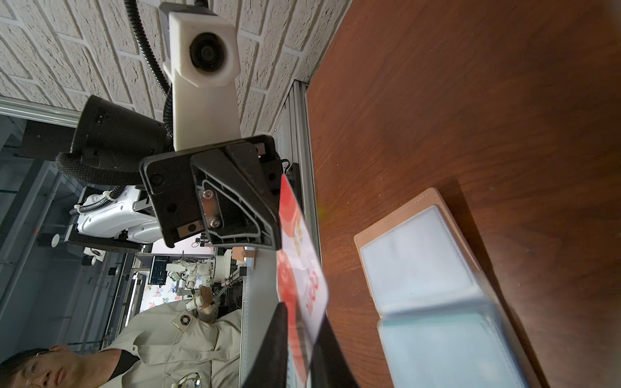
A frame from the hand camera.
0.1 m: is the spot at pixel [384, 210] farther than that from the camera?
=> yes
